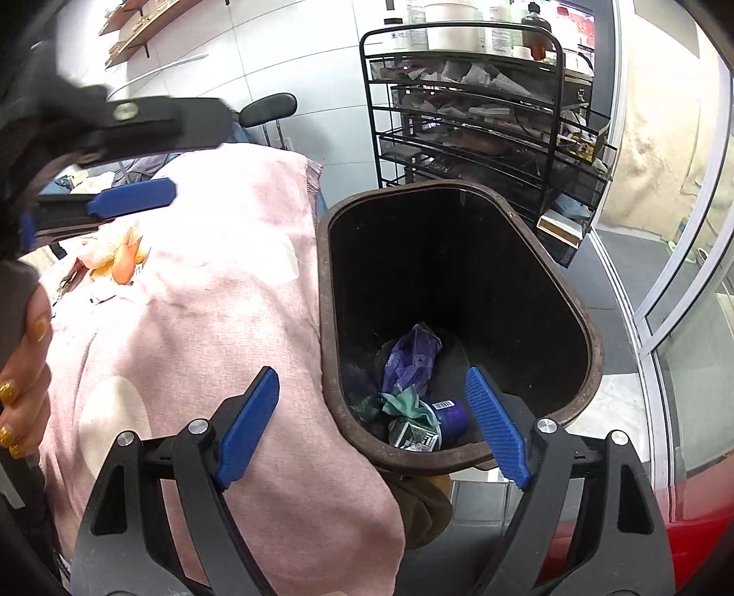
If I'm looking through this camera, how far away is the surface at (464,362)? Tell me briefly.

48 cm, roughly.

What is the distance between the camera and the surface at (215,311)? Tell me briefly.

The depth is 15 cm.

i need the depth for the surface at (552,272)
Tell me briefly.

Looks like 21 cm.

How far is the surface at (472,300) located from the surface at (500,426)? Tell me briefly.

Around 34 cm.

